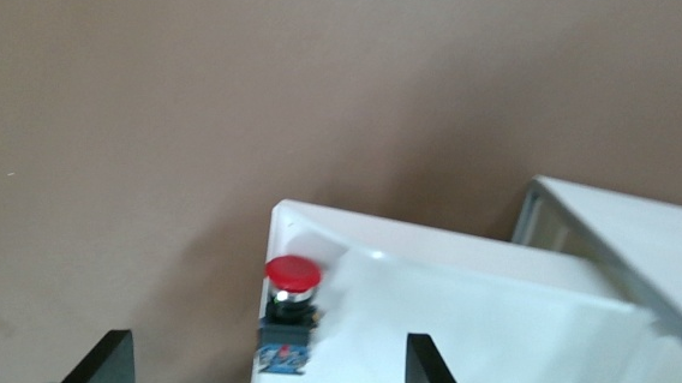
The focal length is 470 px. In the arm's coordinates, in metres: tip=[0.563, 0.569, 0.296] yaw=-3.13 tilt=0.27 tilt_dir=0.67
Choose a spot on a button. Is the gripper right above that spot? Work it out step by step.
Button: at (288, 317)
Going straight down, the gripper lands at: (355, 153)
Gap right in the image ≈ -0.028 m
Gap up in the image ≈ -0.078 m
Image right, in the arm's axes = (cos(yaw), sin(yaw)) = (cos(-3.13), sin(-3.13)) = (-1.000, -0.012)
Image up, in the arm's axes = (-sin(yaw), cos(yaw)) = (0.012, -1.000)
Move = gap right × image right + gap up × image up = -0.028 × (-1.000, -0.012) + (-0.078) × (0.012, -1.000) = (0.027, 0.078) m
Target = tip + move = (0.563, 0.569) + (0.027, 0.078) = (0.590, 0.647) m
Distance to move = √(0.027² + 0.078²) = 0.083 m
Lined up (within 0.02 m)? 0.083 ≥ 0.02, so no
